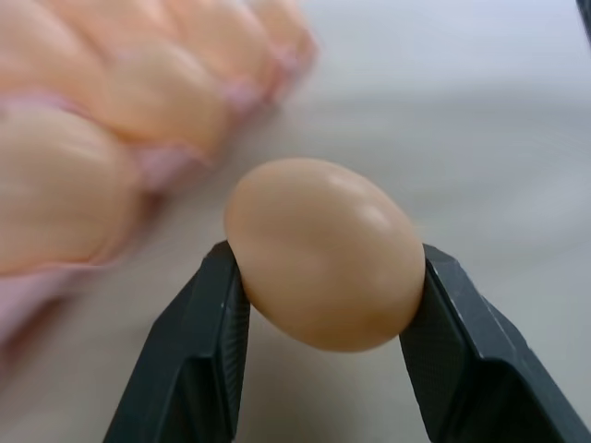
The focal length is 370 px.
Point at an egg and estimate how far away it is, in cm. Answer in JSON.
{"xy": [329, 254], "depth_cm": 7.1}
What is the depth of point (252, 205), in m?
0.078
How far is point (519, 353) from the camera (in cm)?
6.1
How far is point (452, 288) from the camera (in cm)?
6.9
